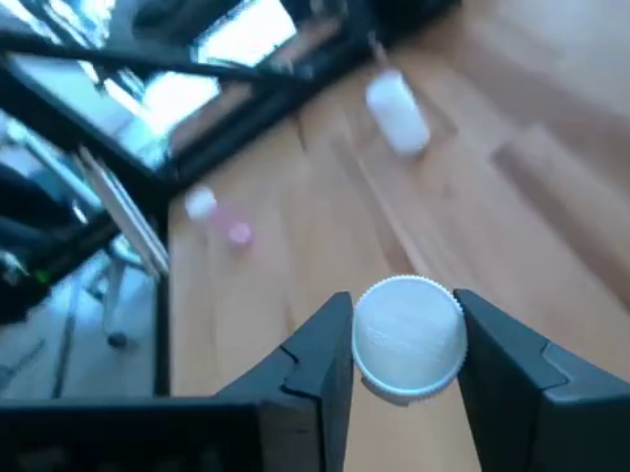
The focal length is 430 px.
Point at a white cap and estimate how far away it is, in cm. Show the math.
Position in the image: (410, 328)
Opposite edges: (388, 278), (428, 394)
Span in pixels = √((428 − 388)² + (394 − 278)²) = 123 px
Actual span ≈ 2.6 cm
Distance from the camera = focal length × actual span / span in pixels = 430 × 2.6 / 123 = 9.1 cm
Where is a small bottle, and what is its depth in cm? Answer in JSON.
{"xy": [205, 211], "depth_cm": 36.2}
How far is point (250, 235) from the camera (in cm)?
40.0
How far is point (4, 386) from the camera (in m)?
2.010
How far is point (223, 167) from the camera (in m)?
0.494
